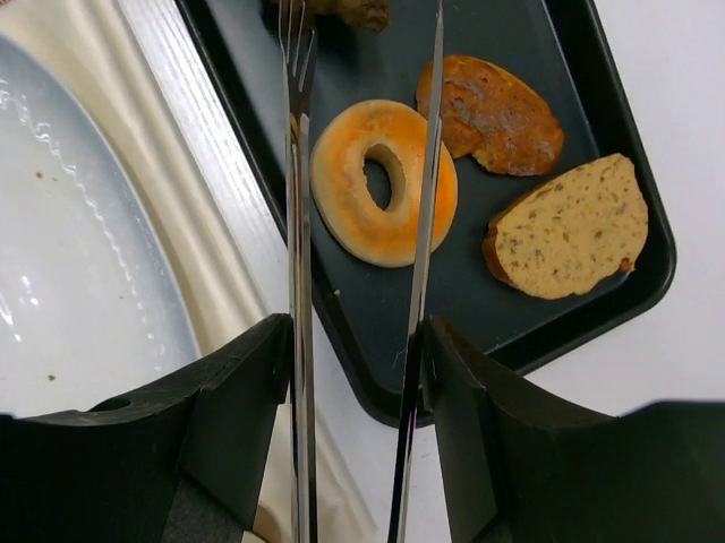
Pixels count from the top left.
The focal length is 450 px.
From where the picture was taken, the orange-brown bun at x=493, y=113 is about 26.7 centimeters away.
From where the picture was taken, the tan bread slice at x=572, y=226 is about 28.6 centimeters away.
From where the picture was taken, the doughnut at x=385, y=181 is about 27.9 centimeters away.
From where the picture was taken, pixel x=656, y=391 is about 33.3 centimeters away.
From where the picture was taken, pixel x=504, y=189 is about 30.2 centimeters away.
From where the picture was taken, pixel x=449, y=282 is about 29.9 centimeters away.
